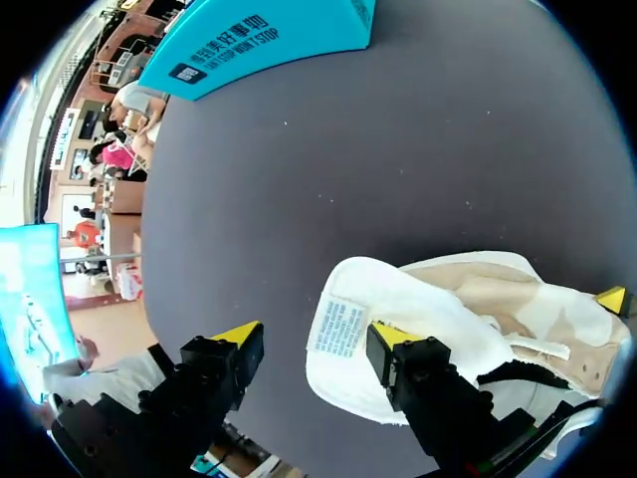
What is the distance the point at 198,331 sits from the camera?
30.2 cm

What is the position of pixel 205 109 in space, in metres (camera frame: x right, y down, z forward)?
(-0.195, -0.236, 0.275)

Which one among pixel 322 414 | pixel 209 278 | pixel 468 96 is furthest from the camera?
pixel 209 278

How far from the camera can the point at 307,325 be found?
19.2 centimetres

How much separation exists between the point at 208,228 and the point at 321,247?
0.17 metres

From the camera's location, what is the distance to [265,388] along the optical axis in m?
0.23

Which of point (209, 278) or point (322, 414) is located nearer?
point (322, 414)

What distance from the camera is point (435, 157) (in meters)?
0.13

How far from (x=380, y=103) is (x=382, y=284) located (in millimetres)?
149

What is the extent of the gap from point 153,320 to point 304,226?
23.49 inches

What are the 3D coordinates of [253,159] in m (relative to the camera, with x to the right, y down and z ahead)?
(-0.071, -0.094, 0.216)

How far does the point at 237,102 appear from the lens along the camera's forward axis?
23.2 centimetres

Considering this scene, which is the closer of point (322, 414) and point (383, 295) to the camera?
point (383, 295)

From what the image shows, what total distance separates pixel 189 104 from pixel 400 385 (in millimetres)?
525

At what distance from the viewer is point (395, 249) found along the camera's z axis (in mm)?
151

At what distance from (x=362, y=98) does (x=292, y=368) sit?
284mm

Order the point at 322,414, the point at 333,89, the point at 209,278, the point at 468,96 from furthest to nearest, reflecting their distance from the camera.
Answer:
1. the point at 209,278
2. the point at 322,414
3. the point at 333,89
4. the point at 468,96

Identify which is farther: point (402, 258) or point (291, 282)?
point (291, 282)

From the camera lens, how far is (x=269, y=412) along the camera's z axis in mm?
235

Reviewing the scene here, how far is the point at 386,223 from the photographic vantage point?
15.3cm

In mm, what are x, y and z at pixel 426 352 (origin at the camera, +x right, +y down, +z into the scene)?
(44, 44, 69)

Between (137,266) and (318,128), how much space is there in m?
2.13

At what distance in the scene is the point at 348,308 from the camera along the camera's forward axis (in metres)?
0.12
